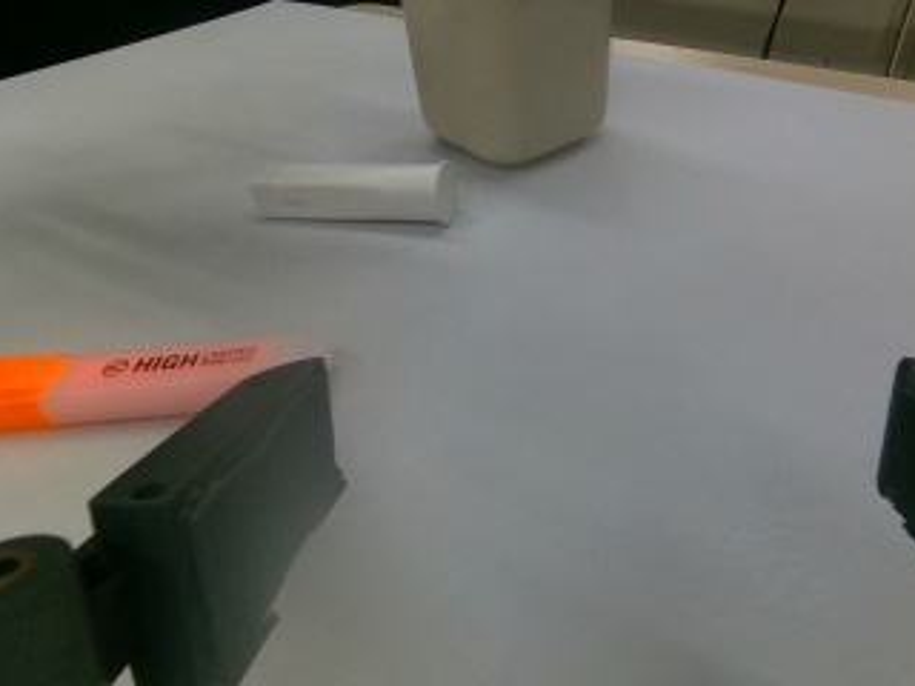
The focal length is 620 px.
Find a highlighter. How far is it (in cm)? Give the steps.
Pixel: (10, 393)
Edge pixels: (135, 351), (140, 416)
Apparent span = sqrt((140 - 135)^2 + (416 - 351)^2) = 65 px
Physical span: about 2.1 cm
Distance = focal length * physical span / apparent span = 620 * 2.1 / 65 = 20.0 cm
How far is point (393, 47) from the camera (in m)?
0.466
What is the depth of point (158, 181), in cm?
31.8
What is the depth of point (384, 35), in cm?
49.2
